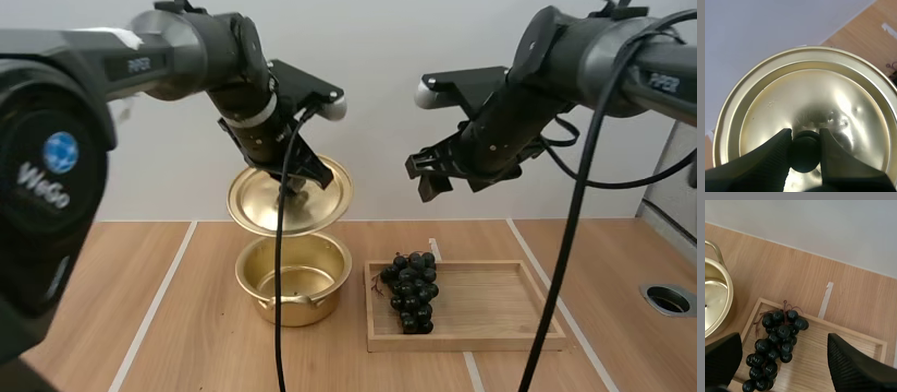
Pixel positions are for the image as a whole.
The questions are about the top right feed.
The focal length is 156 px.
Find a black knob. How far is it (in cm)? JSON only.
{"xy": [805, 153], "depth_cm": 10.7}
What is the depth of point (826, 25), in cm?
34.3
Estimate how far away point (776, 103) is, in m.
0.146
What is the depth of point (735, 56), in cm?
33.4
